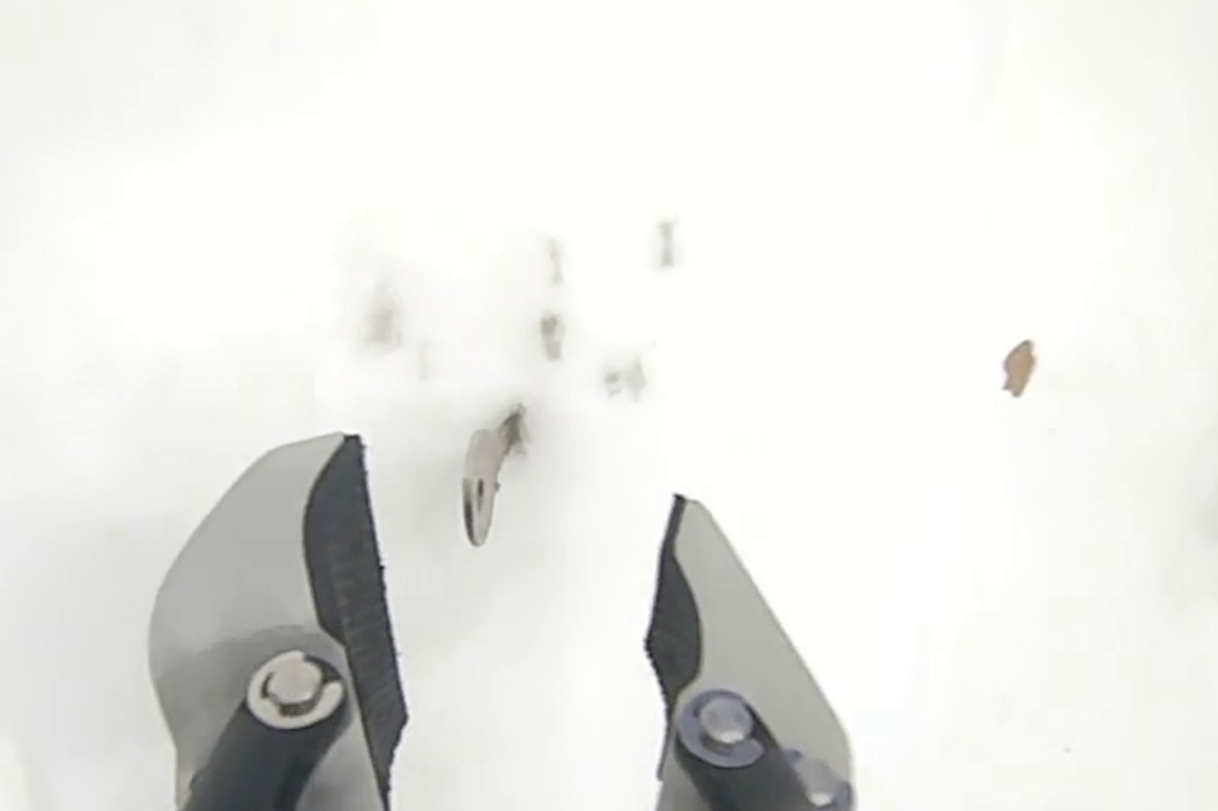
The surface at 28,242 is 0 millimeters above the table.
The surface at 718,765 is 88 millimeters above the table.
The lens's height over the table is 148 millimeters.
